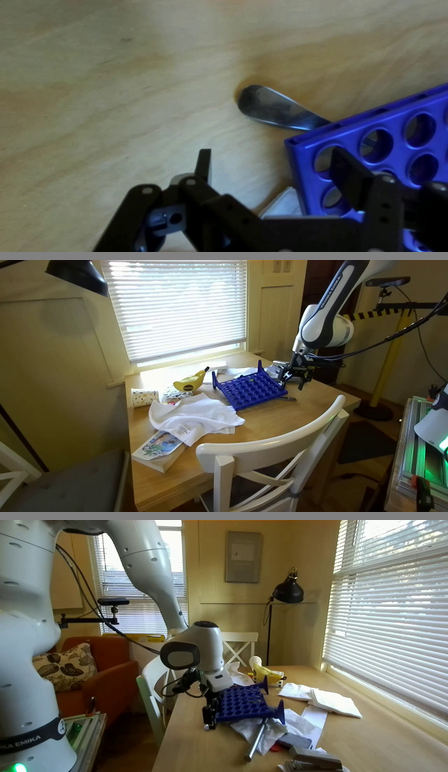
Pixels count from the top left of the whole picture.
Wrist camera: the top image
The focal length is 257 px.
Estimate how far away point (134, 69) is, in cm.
16.7
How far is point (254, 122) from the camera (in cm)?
19.4
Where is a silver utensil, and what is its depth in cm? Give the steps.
Location: (276, 106)
Edges: (278, 126), (288, 97)
Apparent size = √((288 - 278)² + (126 - 97)²) = 31 px
Real size ≈ 2.3 cm
Depth = focal length · real size / apparent size = 257 · 2.3 / 31 = 19.1 cm
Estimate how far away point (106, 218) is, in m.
0.205
